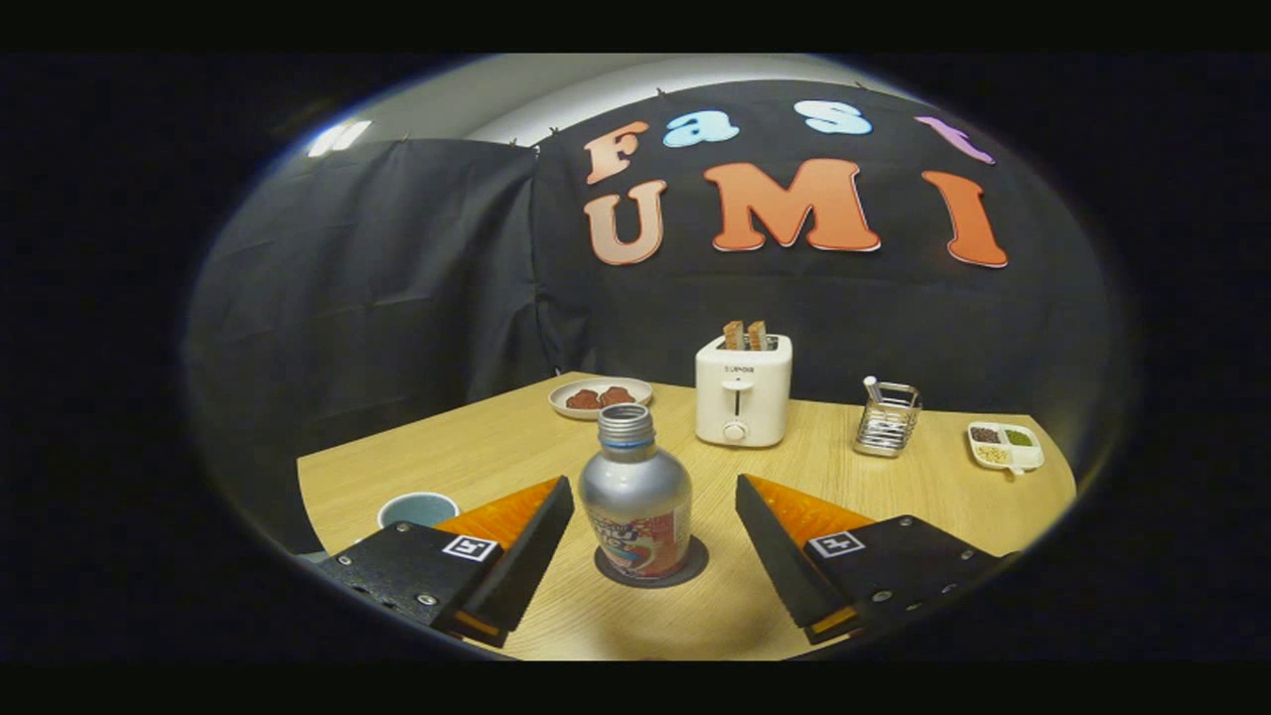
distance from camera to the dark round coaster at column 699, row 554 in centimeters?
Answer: 22.7 centimeters
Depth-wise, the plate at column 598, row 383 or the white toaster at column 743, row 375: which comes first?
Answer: the white toaster
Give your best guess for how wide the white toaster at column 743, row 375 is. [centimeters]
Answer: 11.7 centimeters
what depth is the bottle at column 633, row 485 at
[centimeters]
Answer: 16.5 centimeters
